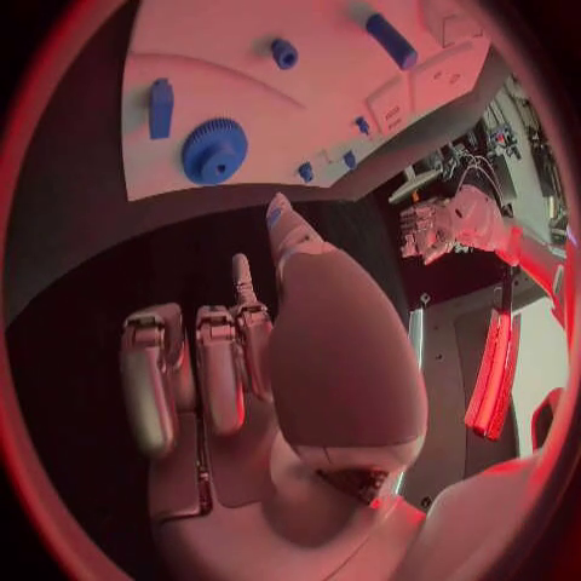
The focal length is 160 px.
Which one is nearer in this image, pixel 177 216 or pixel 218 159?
pixel 218 159

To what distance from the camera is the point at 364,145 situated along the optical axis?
0.232 meters

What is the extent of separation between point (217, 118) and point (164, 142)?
43 mm

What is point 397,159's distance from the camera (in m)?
0.352

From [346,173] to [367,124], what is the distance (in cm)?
17.6

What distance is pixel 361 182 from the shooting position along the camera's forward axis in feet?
1.427

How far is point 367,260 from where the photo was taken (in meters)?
1.386

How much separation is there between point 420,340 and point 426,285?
0.784m

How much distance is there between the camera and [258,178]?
0.662 ft

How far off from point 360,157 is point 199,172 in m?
0.308

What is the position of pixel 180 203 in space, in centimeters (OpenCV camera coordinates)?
(-12.8, -8.4, 16.5)

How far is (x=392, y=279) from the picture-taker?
1801 mm

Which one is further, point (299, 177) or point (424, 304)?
point (424, 304)

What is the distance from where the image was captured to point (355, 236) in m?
1.343

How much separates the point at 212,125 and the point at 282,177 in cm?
15.1

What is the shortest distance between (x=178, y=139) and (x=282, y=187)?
0.205m

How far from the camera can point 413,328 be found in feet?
6.320

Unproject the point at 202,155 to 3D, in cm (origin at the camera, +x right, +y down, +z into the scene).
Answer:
(-6.7, -8.6, 10.4)

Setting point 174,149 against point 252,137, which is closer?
point 174,149

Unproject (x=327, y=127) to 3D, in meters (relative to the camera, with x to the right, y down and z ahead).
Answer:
(0.051, -0.160, 0.159)

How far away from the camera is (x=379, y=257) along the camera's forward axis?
1627mm

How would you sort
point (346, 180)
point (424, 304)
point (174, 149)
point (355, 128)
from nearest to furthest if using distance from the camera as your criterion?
point (174, 149) → point (355, 128) → point (346, 180) → point (424, 304)

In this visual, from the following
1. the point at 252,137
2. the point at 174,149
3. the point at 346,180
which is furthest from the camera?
the point at 346,180
